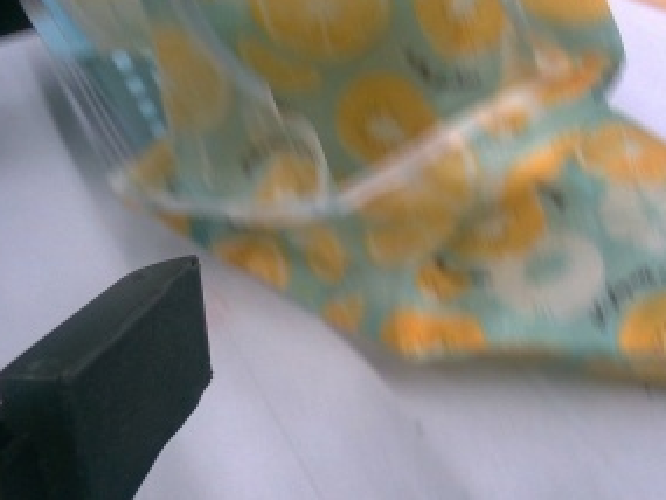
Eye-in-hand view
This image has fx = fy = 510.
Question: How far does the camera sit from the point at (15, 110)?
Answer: approx. 41.3 centimeters

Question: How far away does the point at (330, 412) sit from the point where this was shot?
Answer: approx. 20.7 centimeters

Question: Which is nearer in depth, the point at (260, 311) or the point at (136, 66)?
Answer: the point at (260, 311)

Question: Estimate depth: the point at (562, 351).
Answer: approx. 18.9 centimeters

